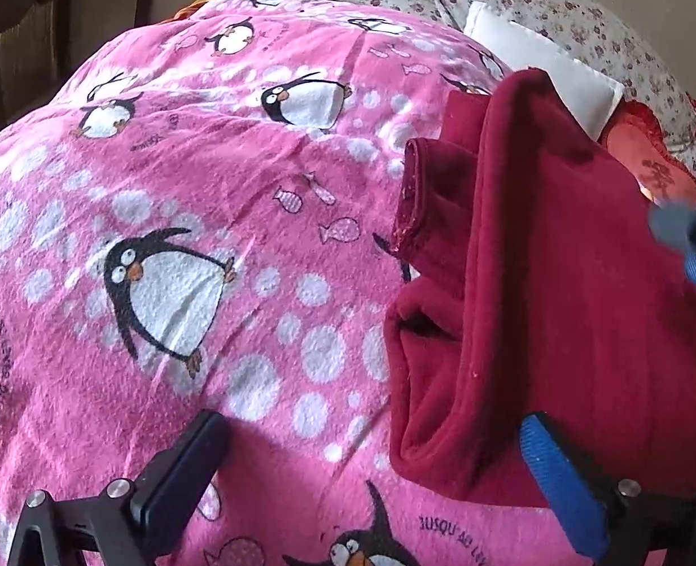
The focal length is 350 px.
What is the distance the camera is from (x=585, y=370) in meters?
0.121

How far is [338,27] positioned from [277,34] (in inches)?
1.83

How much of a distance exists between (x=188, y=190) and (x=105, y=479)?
0.114 metres

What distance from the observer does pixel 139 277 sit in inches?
4.36

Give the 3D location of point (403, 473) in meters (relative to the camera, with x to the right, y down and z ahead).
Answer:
(0.017, 0.062, 0.101)

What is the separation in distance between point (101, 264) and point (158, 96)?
0.118m

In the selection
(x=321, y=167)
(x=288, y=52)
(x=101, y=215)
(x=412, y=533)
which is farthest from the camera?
(x=288, y=52)

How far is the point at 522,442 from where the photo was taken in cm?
9.8

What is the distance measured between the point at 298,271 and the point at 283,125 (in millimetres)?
92

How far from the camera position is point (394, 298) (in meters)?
0.148

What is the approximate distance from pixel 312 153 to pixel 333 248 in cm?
5.7

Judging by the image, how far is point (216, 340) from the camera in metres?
0.113

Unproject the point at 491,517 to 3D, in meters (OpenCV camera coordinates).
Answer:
(0.052, 0.086, 0.099)

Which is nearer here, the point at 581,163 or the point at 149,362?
the point at 149,362

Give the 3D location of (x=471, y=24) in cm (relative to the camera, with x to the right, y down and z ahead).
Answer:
(25.8, -59.1, 58.7)

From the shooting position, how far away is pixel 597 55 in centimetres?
55.1

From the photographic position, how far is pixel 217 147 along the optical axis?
0.151 meters

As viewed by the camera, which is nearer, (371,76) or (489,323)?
(489,323)

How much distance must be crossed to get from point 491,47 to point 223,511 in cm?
82.1

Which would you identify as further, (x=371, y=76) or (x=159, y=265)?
(x=371, y=76)

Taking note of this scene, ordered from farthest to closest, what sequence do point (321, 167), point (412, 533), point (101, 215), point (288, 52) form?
point (288, 52) > point (321, 167) > point (101, 215) > point (412, 533)

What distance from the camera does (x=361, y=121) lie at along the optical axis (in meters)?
0.189

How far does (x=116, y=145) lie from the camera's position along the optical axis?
0.421 feet
